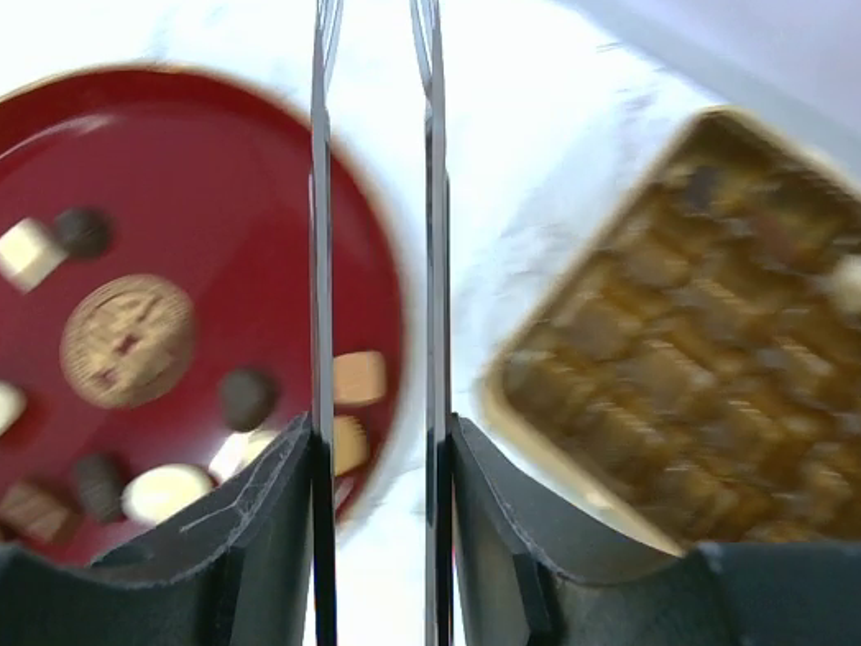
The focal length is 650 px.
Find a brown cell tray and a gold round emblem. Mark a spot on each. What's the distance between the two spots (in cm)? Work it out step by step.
Brown cell tray: pixel (697, 382), depth ≈ 31.7 cm
Gold round emblem: pixel (132, 332), depth ≈ 34.3 cm
Offset across the image ≈ 29.1 cm
Depth offset = 34.3 − 31.7 = 2.6 cm
Total distance = √(offset across the image² + depth offset²) = √(29.1² + 2.6²) = 29.2 cm
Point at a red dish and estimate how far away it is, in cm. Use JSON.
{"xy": [193, 163], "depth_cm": 36.3}
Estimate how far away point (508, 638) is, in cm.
7.8
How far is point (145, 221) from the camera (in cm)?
35.7
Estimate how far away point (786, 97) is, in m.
0.36
